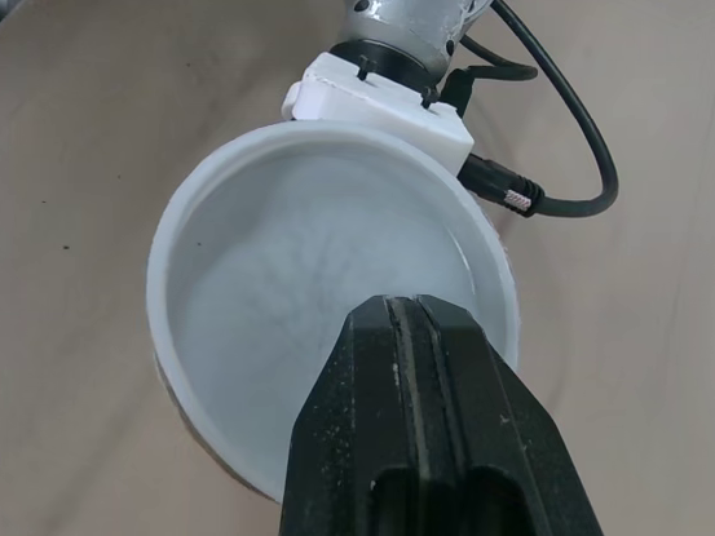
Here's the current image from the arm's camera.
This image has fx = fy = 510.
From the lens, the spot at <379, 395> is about 6 cm away.
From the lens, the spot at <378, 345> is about 7 cm away.
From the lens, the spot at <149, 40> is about 24 cm away.
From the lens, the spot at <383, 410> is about 6 cm away.
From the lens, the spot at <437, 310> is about 9 cm away.
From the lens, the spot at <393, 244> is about 11 cm away.
